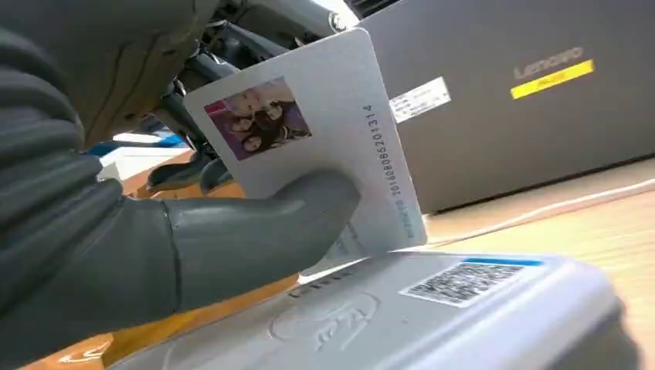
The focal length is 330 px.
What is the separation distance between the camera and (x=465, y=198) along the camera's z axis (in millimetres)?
387

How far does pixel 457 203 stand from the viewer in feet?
1.28

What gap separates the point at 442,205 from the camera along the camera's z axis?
0.40m

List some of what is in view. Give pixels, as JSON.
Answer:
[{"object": "card", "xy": [324, 147]}, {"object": "grey sensor", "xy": [432, 316]}]
